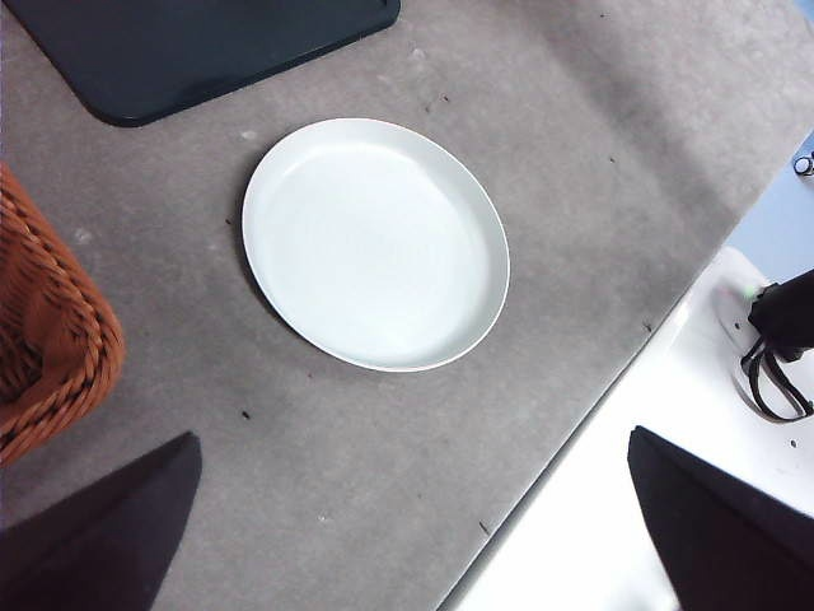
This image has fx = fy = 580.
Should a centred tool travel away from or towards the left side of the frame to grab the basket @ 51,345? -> Towards
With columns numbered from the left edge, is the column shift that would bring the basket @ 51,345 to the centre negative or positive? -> Positive
